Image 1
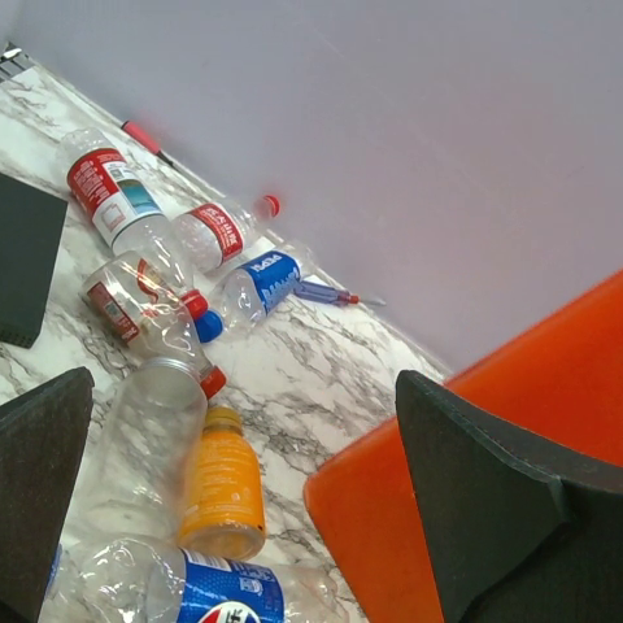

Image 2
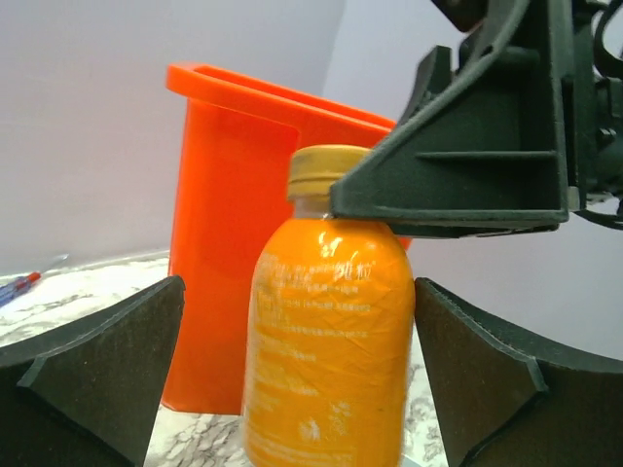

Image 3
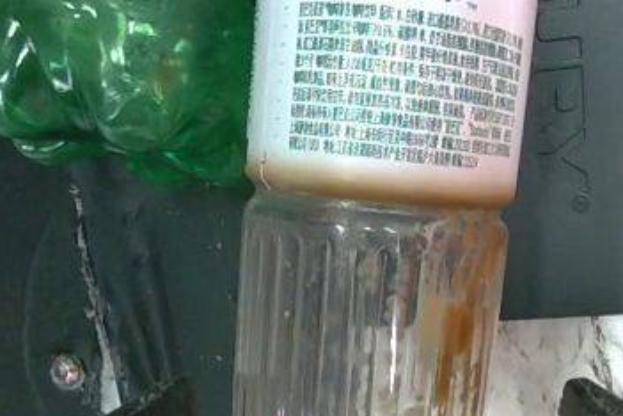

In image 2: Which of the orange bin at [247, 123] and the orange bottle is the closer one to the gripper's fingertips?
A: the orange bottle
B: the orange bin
A
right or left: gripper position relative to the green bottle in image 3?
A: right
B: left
A
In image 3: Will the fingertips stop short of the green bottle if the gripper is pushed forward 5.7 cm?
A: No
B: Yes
A
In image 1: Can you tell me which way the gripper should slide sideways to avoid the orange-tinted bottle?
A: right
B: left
A
